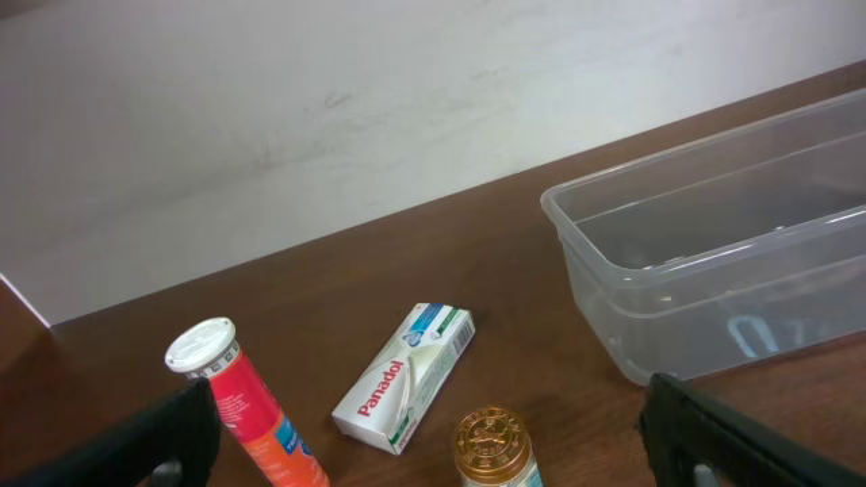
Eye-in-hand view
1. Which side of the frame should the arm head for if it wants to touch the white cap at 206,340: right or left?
left
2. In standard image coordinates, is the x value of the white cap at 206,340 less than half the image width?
yes
